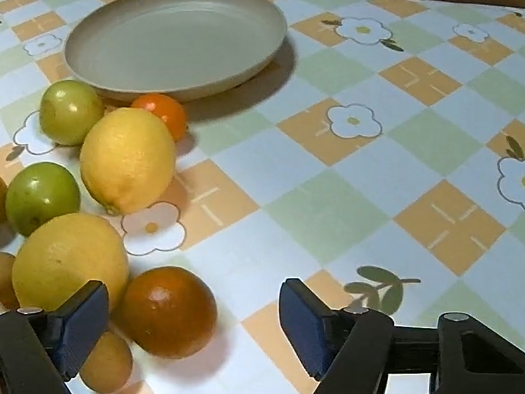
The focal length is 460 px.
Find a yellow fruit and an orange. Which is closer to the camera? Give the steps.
Yellow fruit: at (127, 157), depth ≈ 25.1 cm
Orange: at (168, 310), depth ≈ 19.3 cm
Depths: 19.3 < 25.1
Answer: orange
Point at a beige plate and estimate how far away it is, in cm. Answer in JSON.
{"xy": [182, 40], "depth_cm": 40.8}
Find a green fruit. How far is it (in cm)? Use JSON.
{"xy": [42, 193], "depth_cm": 25.0}
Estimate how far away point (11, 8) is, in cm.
53.8
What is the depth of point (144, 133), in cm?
25.9
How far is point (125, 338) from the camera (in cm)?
22.5
